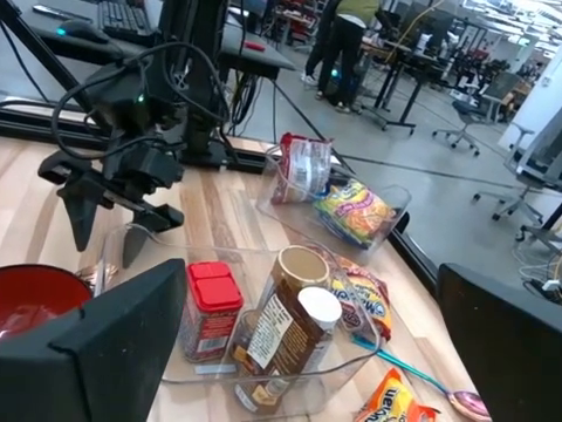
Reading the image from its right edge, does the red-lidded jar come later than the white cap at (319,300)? Yes.
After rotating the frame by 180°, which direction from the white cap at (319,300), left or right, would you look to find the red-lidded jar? Right.
